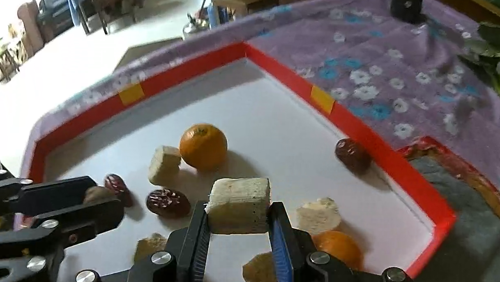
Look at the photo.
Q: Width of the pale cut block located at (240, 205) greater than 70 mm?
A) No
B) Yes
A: A
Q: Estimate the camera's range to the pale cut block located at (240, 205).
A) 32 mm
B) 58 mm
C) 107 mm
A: C
